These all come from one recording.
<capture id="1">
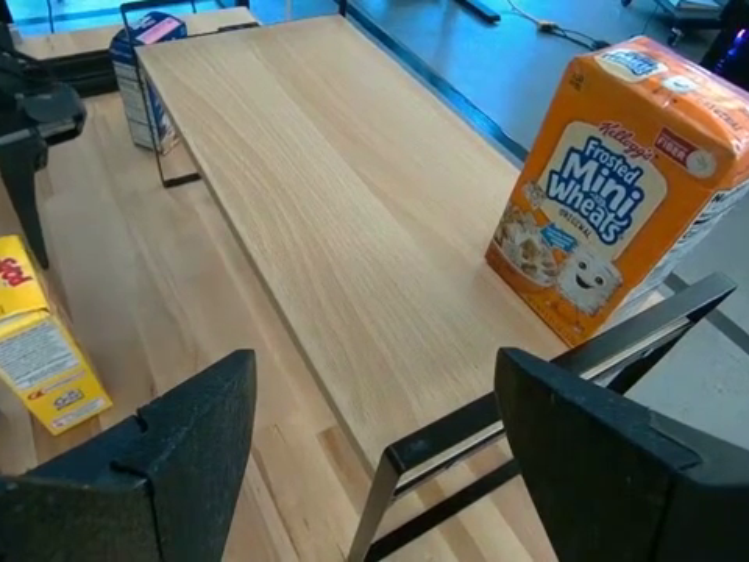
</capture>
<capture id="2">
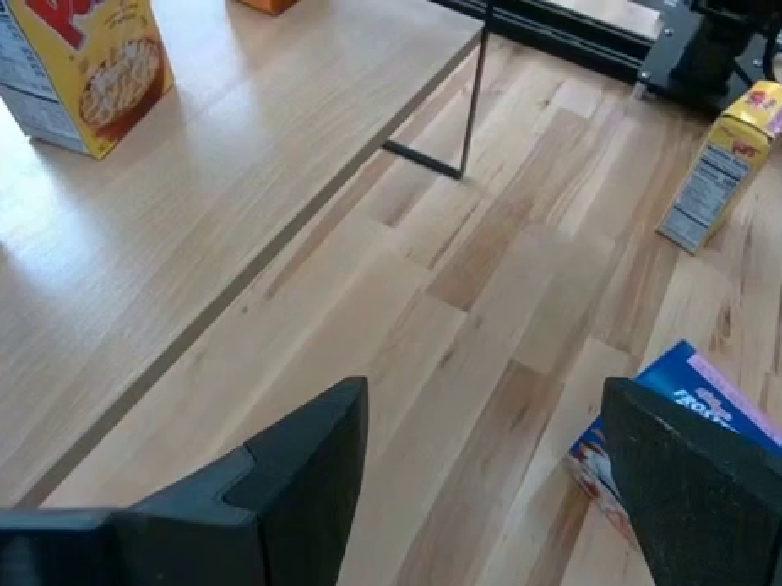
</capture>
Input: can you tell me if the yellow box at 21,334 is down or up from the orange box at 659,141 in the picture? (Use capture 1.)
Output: down
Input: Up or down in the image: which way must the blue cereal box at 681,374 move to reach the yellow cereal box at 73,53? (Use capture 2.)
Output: up
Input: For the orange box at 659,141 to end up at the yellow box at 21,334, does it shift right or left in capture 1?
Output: left
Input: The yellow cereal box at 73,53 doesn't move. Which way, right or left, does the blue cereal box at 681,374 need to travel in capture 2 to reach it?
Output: left
